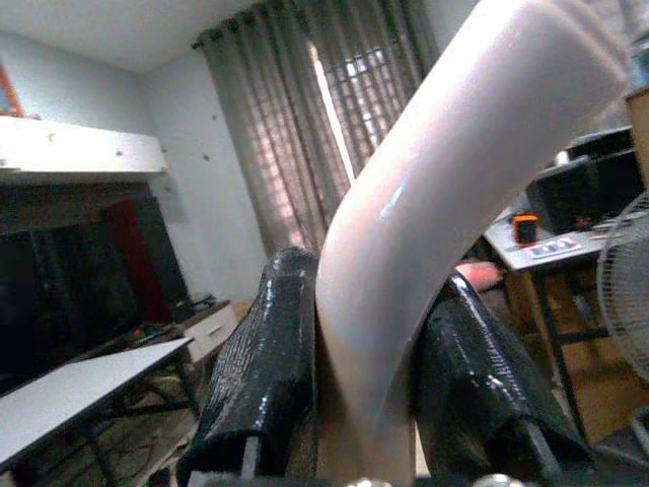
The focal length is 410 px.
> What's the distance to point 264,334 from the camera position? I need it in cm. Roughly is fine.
6 cm.
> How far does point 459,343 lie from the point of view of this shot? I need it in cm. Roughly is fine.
Roughly 6 cm.
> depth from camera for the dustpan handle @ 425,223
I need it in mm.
62 mm from the camera.
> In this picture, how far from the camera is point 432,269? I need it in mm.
It's roughly 63 mm from the lens.
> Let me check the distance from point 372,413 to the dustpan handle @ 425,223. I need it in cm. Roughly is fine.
Approximately 3 cm.
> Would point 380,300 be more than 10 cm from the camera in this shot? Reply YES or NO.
NO.
